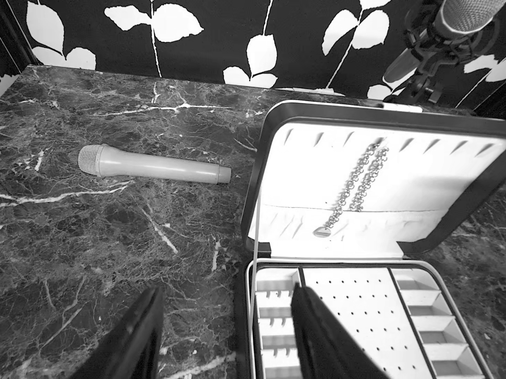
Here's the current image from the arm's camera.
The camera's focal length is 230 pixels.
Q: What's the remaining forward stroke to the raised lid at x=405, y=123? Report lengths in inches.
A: 4.7 inches
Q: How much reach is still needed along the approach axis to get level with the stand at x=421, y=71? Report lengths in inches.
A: 9.5 inches
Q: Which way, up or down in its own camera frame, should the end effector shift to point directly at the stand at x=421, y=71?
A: up
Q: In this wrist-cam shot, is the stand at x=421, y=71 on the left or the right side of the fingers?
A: right
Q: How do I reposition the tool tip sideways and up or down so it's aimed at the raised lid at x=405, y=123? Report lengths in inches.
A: right by 5.6 inches / up by 1.2 inches
